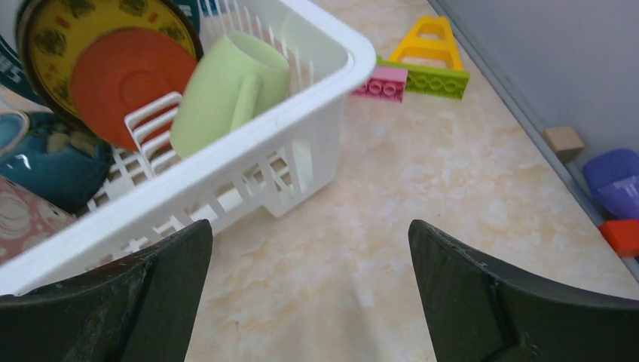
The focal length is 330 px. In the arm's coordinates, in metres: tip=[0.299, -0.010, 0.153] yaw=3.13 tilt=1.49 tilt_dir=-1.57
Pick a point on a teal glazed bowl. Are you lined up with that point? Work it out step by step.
Teal glazed bowl: at (56, 160)
Where the gripper would land if lowered straight down: (330, 308)
Error right in the image ≈ -0.239 m
Error up in the image ≈ 0.114 m
Image right, in the arm's axes = (cos(yaw), sin(yaw)) = (cos(3.13), sin(3.13)) = (-1.000, 0.012)
Image up, in the arm's axes = (-sin(yaw), cos(yaw)) = (-0.012, -1.000)
Move = error right * image right + error up * image up = -0.239 * (-1.000, 0.012) + 0.114 * (-0.012, -1.000) = (0.238, -0.117) m
Goal = tip + move = (0.299, -0.010) + (0.238, -0.117) = (0.537, -0.127) m
Length of the move = sqrt(0.238^2 + (-0.117)^2) = 0.265 m
Lined up (within 0.02 m)? 0.265 >= 0.02, so no
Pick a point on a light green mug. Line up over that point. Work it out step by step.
Light green mug: at (240, 78)
Where the gripper would land if lowered straight down: (330, 308)
Error right in the image ≈ -0.054 m
Error up in the image ≈ 0.128 m
Image right, in the arm's axes = (cos(yaw), sin(yaw)) = (cos(3.13), sin(3.13)) = (-1.000, 0.012)
Image up, in the arm's axes = (-sin(yaw), cos(yaw)) = (-0.012, -1.000)
Move = error right * image right + error up * image up = -0.054 * (-1.000, 0.012) + 0.128 * (-0.012, -1.000) = (0.052, -0.129) m
Goal = tip + move = (0.299, -0.010) + (0.052, -0.129) = (0.351, -0.139) m
Length of the move = sqrt(0.052^2 + (-0.129)^2) = 0.139 m
Lined up before the move (within 0.02 m)? 0.139 >= 0.02, so no
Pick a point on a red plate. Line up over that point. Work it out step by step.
Red plate: at (134, 65)
Where the gripper would land if lowered straight down: (330, 308)
Error right in the image ≈ -0.172 m
Error up in the image ≈ 0.192 m
Image right, in the arm's axes = (cos(yaw), sin(yaw)) = (cos(3.13), sin(3.13)) = (-1.000, 0.012)
Image up, in the arm's axes = (-sin(yaw), cos(yaw)) = (-0.012, -1.000)
Move = error right * image right + error up * image up = -0.172 * (-1.000, 0.012) + 0.192 * (-0.012, -1.000) = (0.170, -0.194) m
Goal = tip + move = (0.299, -0.010) + (0.170, -0.194) = (0.469, -0.204) m
Length of the move = sqrt(0.170^2 + (-0.194)^2) = 0.258 m
Lined up before the move (within 0.02 m)? 0.258 >= 0.02, so no
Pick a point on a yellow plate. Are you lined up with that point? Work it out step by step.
Yellow plate: at (62, 24)
Where the gripper would land if lowered straight down: (330, 308)
Error right in the image ≈ -0.216 m
Error up in the image ≈ 0.200 m
Image right, in the arm's axes = (cos(yaw), sin(yaw)) = (cos(3.13), sin(3.13)) = (-1.000, 0.012)
Image up, in the arm's axes = (-sin(yaw), cos(yaw)) = (-0.012, -1.000)
Move = error right * image right + error up * image up = -0.216 * (-1.000, 0.012) + 0.200 * (-0.012, -1.000) = (0.214, -0.203) m
Goal = tip + move = (0.299, -0.010) + (0.214, -0.203) = (0.513, -0.213) m
Length of the move = sqrt(0.214^2 + (-0.203)^2) = 0.295 m
Lined up (within 0.02 m)? 0.295 >= 0.02, so no
